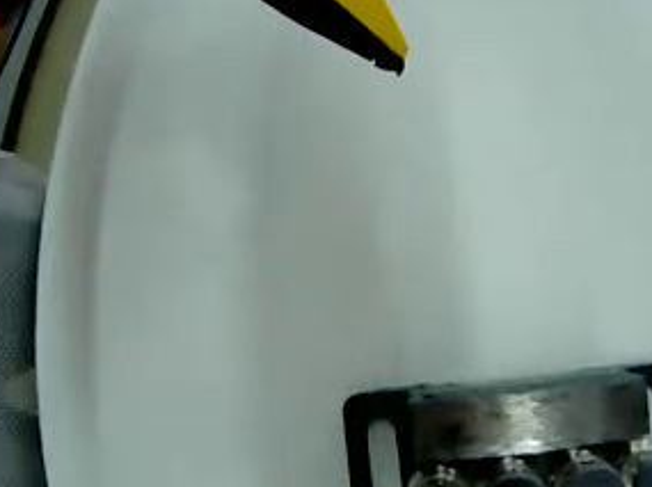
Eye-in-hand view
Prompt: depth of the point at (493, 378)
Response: Roughly 17.7 cm.

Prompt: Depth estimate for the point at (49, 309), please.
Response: Roughly 24.2 cm.

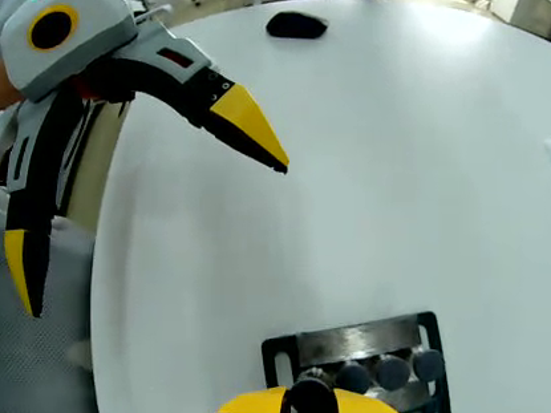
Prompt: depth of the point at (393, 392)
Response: Roughly 12.9 cm.

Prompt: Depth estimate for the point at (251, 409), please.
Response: Roughly 7.3 cm.

